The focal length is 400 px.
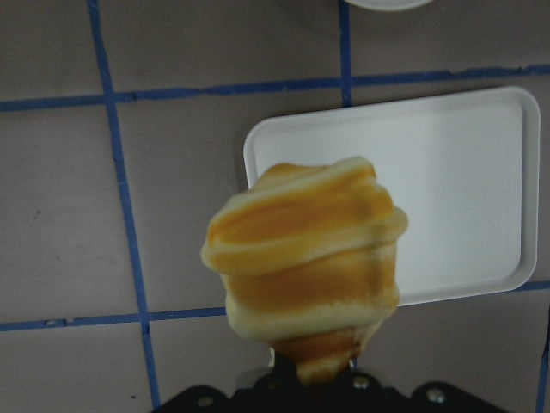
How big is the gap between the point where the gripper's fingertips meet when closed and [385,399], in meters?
0.055

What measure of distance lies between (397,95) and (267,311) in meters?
0.352

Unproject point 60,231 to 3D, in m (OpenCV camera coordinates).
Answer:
(-0.232, 0.027, 0.428)

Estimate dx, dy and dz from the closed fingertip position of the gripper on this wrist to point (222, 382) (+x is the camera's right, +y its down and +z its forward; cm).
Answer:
(-7.7, 15.3, 31.8)

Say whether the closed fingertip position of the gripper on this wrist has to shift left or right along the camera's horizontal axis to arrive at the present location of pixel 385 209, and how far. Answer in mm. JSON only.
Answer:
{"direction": "right", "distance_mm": 19}

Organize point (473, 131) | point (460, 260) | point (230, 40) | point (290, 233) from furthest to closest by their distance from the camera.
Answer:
point (460, 260) > point (473, 131) > point (230, 40) > point (290, 233)

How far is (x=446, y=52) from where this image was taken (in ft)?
1.313

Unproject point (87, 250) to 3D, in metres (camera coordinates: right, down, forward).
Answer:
(-0.206, 0.048, 0.434)

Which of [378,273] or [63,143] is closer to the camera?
[378,273]

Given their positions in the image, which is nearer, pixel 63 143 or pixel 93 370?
pixel 63 143

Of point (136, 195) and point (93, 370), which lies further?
point (93, 370)

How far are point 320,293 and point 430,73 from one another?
14.32 inches

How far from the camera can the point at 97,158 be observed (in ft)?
1.351

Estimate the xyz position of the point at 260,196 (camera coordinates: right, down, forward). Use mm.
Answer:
(-5, -3, 117)

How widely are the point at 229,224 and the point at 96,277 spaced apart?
0.382 metres

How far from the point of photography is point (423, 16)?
1.284 ft

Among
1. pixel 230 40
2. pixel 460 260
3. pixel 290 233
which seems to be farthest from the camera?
pixel 460 260

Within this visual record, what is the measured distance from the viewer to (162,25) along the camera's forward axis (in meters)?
0.385

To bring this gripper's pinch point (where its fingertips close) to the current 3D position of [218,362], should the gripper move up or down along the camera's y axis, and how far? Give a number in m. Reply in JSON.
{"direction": "down", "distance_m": 0.126}

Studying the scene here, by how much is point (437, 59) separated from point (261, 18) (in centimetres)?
18.1

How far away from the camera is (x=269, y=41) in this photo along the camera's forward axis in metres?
0.392

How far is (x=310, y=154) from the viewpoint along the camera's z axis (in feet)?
1.372

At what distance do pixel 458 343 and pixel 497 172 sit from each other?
20.7 centimetres

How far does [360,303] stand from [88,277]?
40.6 cm

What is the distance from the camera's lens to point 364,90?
406mm

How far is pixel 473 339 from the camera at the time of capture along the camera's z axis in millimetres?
477

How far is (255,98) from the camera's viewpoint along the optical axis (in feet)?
1.326
